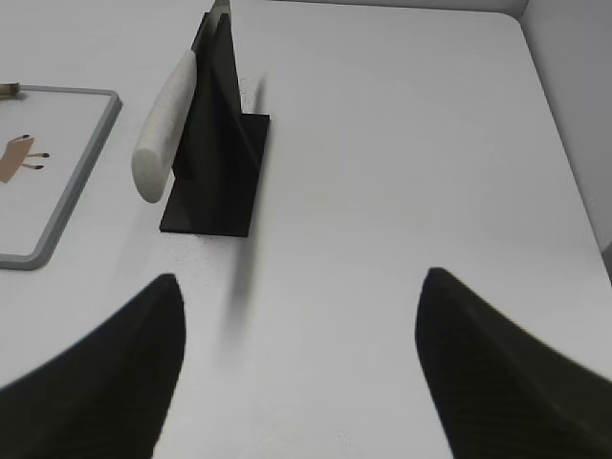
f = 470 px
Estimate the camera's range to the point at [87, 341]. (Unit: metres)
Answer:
0.082 metres
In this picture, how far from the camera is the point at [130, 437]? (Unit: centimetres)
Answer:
8.1 centimetres
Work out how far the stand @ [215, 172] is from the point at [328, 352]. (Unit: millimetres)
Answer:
172 millimetres
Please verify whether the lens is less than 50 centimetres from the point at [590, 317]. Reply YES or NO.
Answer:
YES
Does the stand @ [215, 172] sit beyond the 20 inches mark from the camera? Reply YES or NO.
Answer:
NO
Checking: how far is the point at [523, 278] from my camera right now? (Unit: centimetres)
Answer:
38.5 centimetres
